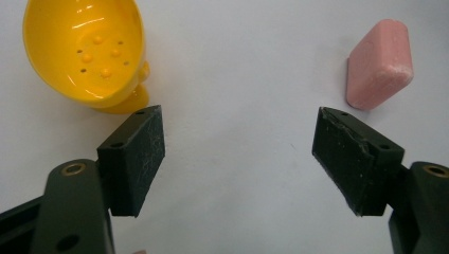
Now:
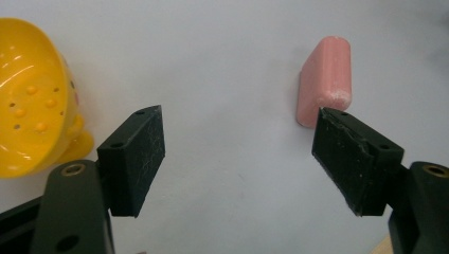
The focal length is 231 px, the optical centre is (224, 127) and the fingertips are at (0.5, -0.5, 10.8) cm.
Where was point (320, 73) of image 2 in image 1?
[378, 51]
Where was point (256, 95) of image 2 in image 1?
[305, 75]
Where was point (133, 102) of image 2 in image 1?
[187, 67]
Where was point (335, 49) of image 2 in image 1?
[393, 30]
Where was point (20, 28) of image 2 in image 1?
out of view
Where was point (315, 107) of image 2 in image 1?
[373, 81]
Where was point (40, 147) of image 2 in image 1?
[104, 90]
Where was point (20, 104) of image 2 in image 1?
[87, 51]
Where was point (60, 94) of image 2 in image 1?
[124, 47]
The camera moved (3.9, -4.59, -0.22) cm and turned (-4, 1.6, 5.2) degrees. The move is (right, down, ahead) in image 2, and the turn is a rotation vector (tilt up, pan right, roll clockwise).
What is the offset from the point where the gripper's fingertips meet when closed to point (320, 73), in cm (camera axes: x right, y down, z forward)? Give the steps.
Same point in image 1: (378, 51)
Lens distortion: small
With the camera's turn undone = (378, 51) rotated by (4, -1.6, -5.2) degrees = (365, 21)
Disparity in y = 21 − 73 = -52 px
Pixels from centre = 21 − 127 = -106 px
Depth = (focal length × move down − pixels from centre × move ahead) ÷ disparity = (231 × (-4.59) − (-106) × (-0.22)) ÷ (-52) = (-1060.29 − 23.32) ÷ (-52) = -1083.61 ÷ (-52) = 20.8 cm
Right of the camera = (x − centre x) × depth ÷ focal length = (320 − 224) × 20.8 ÷ 231 = 8.6 cm
Down from the camera = (y − centre y) × depth ÷ focal length = (73 − 127) × 20.8 ÷ 231 = -4.9 cm
From the fingertips = (right, down, depth) − fingertips = (8.6, -4.9, 20.8) − (0.5, -0.5, 10.8) = (8.1, -4.4, 10.0) cm
Would closing now pinch that exact spot? no
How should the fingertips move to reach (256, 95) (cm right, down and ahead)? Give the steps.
Same point in image 1: (305, 75)
Lens distortion: small
With the camera's turn undone = (305, 75) rotated by (4, -1.6, -5.2) degrees = (294, 51)
Disparity in y = 51 − 95 = -44 px
Pixels from centre = 51 − 127 = -76 px
Depth = (focal length × move down − pixels from centre × move ahead) ÷ disparity = (231 × (-4.59) − (-76) × (-0.22)) ÷ (-44) = (-1060.29 − 16.72) ÷ (-44) = -1077.01 ÷ (-44) = 24.5 cm
Right of the camera = (x − centre x) × depth ÷ focal length = (256 − 224) × 24.5 ÷ 231 = 3.4 cm
Down from the camera = (y − centre y) × depth ÷ focal length = (95 − 127) × 24.5 ÷ 231 = -3.4 cm
From the fingertips = (right, down, depth) − fingertips = (3.4, -3.4, 24.5) − (0.5, -0.5, 10.8) = (2.9, -2.9, 13.7) cm
Would closing now pinch that exact spot? no
